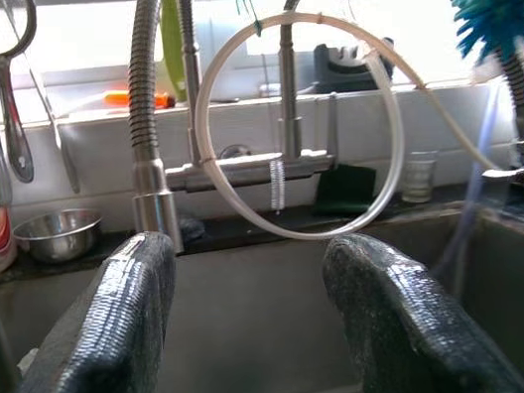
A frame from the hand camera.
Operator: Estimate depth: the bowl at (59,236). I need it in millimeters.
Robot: 380 mm.
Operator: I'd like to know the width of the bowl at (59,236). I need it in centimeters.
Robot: 8.2 cm.
